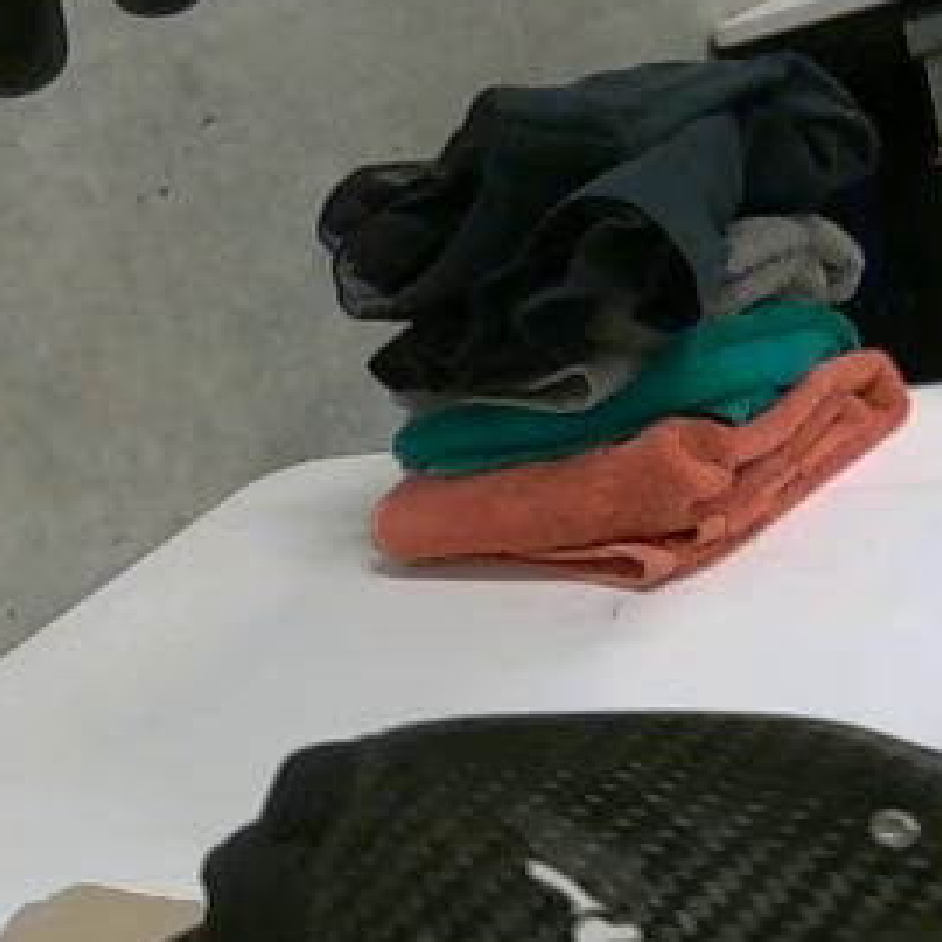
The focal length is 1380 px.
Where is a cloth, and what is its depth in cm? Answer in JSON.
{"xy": [639, 516], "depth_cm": 59.3}
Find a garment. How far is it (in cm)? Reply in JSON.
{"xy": [583, 201], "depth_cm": 52.9}
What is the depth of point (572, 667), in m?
0.56
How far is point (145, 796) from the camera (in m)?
0.57
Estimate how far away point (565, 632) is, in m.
0.59
